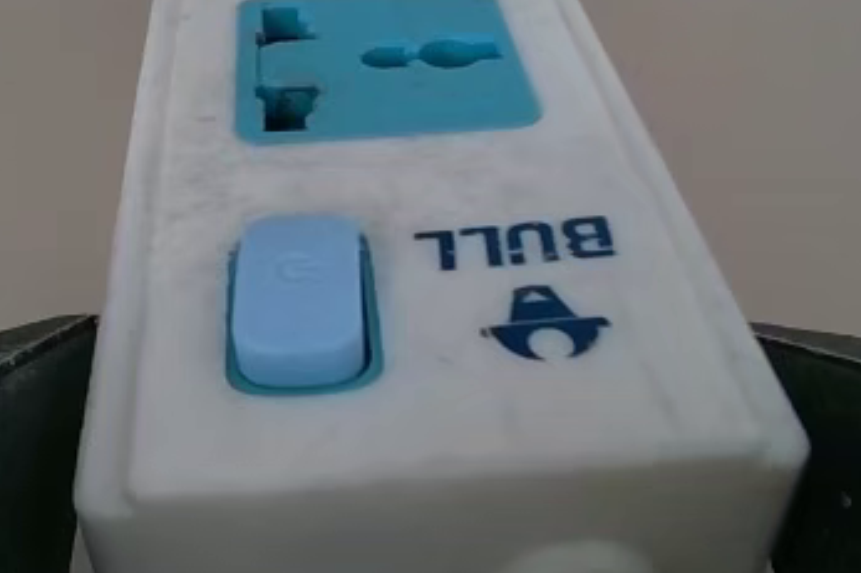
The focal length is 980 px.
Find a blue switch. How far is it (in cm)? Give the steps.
Location: (298, 336)
Edges: (232, 305), (364, 298)
Apparent size = √((364 − 232)² + (305 − 298)²) = 132 px
Physical size ≈ 1.0 cm
Distance from the camera = focal length × physical size ÷ apparent size = 980 × 1.0 ÷ 132 = 7.4 cm
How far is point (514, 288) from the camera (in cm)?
8.1
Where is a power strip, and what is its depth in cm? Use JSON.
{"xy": [437, 385], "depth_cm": 7.5}
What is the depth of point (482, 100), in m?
0.101
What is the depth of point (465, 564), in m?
0.074
